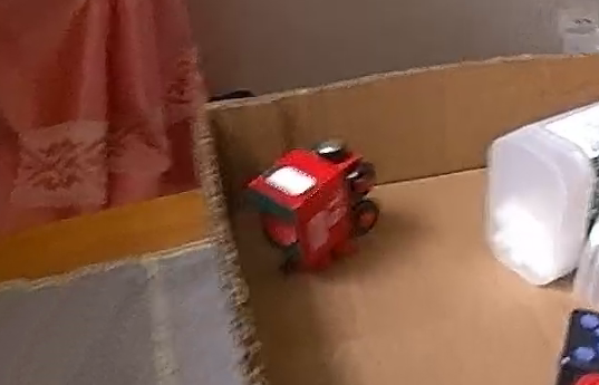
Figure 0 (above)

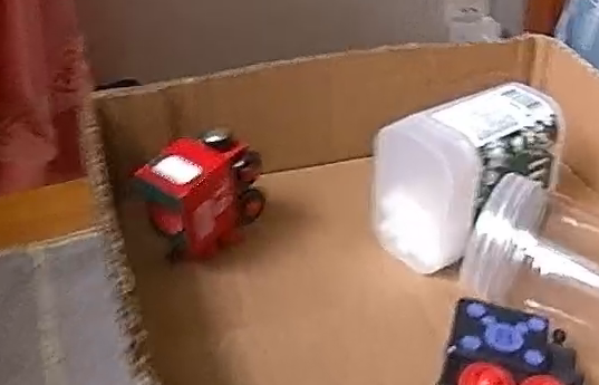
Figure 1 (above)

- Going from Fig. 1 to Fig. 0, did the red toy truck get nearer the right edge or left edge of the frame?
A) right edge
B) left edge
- A) right edge
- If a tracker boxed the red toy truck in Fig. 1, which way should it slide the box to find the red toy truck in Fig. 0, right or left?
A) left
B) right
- B) right
